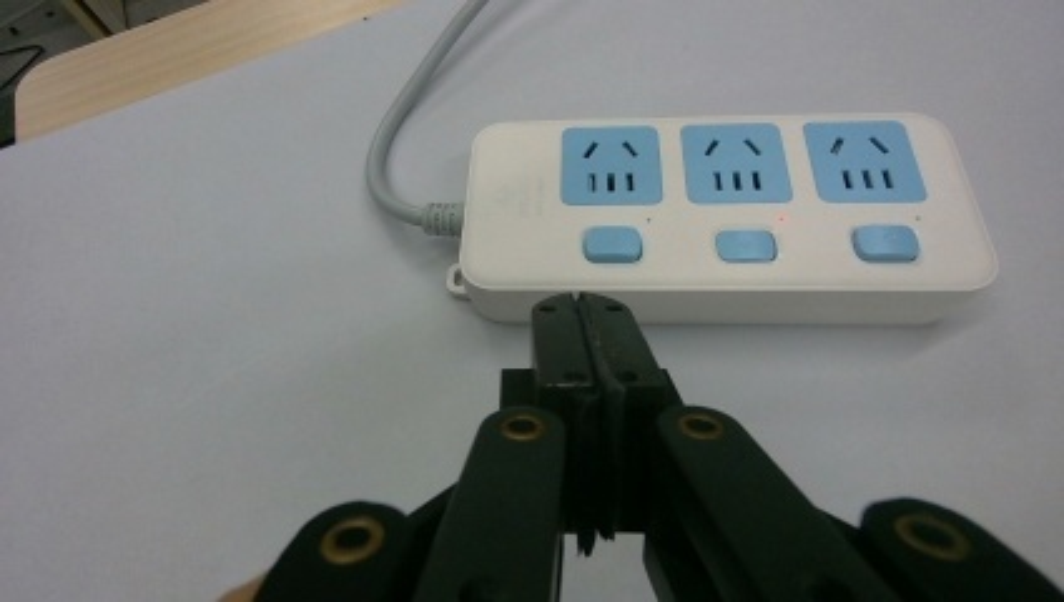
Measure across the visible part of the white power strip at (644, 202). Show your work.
Actual span ≈ 22.6 cm
Endpoints: (374, 137), (989, 285)
Span in pixels = √((989 - 374)² + (285 - 137)²) = 633 px
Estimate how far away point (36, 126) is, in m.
0.292
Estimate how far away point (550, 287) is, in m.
0.171
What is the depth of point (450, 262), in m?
0.211
